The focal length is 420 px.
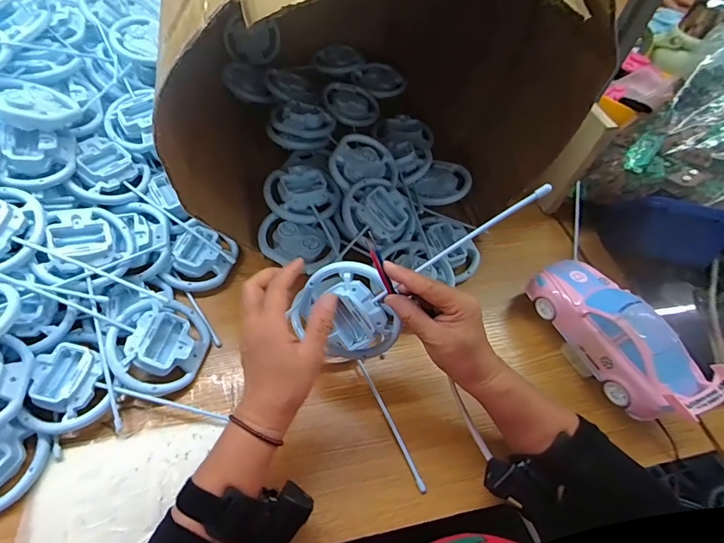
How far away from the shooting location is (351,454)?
43.2 cm

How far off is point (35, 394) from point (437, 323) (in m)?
0.383

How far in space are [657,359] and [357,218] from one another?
13.81 inches

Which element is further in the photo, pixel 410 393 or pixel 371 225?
pixel 371 225

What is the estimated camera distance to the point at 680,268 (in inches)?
22.03

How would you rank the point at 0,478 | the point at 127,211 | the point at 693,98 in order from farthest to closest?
1. the point at 693,98
2. the point at 127,211
3. the point at 0,478

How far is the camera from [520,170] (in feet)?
1.842

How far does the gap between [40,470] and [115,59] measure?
526mm

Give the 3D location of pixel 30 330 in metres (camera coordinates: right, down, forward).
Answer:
(-0.337, 0.060, 0.399)

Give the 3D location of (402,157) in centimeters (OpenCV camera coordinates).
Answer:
(5.8, -17.0, 63.3)

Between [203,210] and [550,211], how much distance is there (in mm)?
494

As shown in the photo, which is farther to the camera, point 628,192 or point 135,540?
point 628,192

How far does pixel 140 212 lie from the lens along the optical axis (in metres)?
0.504

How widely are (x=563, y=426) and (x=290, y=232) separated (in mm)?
361

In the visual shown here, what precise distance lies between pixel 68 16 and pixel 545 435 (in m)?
0.804

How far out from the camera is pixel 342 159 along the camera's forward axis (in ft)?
1.924

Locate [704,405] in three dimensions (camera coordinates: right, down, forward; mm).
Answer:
(305, 120, 404)

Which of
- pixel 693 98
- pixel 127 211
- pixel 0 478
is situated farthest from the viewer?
pixel 693 98

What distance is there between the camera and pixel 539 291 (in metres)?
0.516

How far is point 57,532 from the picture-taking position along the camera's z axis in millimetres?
352

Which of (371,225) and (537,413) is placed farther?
(371,225)

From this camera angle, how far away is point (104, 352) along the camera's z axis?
1.335 feet

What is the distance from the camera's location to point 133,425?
0.416 meters
